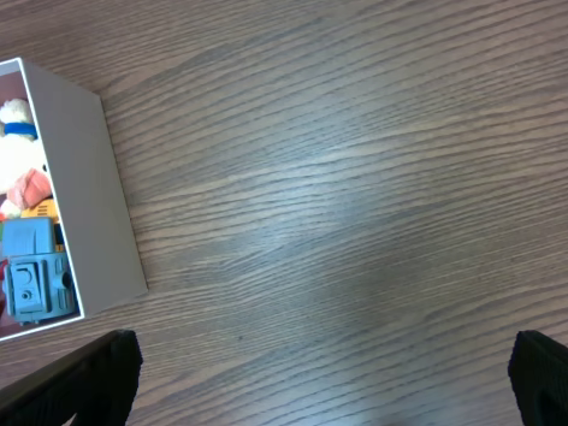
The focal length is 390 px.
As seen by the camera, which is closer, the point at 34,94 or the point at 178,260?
the point at 34,94

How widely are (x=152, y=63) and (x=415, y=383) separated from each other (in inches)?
14.95

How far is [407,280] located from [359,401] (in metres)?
0.117

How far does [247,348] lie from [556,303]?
27.9 centimetres

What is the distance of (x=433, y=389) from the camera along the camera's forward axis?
1.107 ft

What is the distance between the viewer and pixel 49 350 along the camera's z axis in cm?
38.8

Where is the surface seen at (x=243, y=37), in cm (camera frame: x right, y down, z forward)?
(-3.6, -16.1, 36.2)

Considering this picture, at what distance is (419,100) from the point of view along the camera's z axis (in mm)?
340

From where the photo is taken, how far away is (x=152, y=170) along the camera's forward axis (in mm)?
374

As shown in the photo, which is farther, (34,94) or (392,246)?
(392,246)

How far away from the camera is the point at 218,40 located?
365mm

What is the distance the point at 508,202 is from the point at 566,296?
97 millimetres

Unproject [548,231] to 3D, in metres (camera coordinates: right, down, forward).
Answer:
(0.233, 0.017, 0.323)

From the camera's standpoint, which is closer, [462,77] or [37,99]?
[37,99]

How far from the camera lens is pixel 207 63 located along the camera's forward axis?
0.367 meters

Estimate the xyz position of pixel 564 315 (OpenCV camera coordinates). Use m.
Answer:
(0.248, 0.091, 0.321)

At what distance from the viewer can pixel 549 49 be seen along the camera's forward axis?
323mm

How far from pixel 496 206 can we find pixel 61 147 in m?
0.356

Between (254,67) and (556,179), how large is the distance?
0.948 feet

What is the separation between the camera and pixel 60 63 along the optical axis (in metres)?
0.387

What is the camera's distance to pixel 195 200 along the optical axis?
36.8 cm
